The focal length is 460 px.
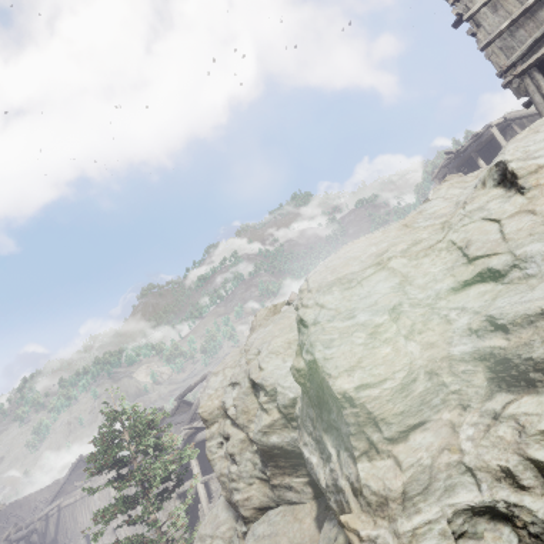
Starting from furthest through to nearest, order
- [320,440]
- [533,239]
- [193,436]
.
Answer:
[193,436], [320,440], [533,239]

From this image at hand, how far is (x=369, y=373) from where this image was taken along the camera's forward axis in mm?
4689

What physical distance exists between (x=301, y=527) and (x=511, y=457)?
6216 mm

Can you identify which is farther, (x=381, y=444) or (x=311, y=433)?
(x=311, y=433)

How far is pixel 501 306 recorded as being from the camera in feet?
14.2

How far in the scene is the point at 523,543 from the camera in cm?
405

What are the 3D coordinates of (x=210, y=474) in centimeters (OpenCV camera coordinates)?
(-345, 1147, 2830)

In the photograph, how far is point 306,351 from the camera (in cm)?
548

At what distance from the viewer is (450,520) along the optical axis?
4.30 m

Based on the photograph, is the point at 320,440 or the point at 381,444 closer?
the point at 381,444

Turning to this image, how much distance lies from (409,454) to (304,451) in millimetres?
2691

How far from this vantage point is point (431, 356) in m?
4.80

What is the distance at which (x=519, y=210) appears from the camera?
4988mm

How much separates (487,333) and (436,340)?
615 millimetres

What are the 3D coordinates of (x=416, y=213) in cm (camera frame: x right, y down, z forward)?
(218, -90, 674)

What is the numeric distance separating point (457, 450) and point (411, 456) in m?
0.42

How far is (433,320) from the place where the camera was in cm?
503

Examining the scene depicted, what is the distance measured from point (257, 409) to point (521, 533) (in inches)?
265

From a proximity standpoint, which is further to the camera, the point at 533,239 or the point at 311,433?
the point at 311,433

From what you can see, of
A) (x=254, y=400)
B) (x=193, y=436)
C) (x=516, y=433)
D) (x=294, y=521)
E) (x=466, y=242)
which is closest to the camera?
(x=516, y=433)

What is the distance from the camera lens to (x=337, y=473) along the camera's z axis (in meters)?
5.43

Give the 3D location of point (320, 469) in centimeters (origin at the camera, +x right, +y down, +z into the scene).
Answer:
(66, 254, 639)

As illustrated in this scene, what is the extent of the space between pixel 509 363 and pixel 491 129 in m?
30.8
